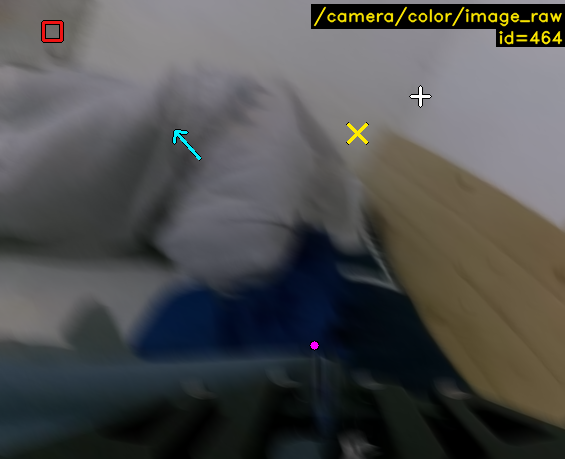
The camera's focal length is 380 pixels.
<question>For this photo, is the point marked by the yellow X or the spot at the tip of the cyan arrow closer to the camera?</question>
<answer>spot at the tip of the cyan arrow</answer>
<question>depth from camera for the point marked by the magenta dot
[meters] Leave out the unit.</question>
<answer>0.527</answer>
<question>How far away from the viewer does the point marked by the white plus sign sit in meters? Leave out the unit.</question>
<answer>1.099</answer>
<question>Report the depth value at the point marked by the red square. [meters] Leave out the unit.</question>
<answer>0.842</answer>
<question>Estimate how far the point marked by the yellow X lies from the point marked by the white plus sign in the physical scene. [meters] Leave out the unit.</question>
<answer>0.238</answer>
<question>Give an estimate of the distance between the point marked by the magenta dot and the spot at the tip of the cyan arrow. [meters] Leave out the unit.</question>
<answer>0.379</answer>
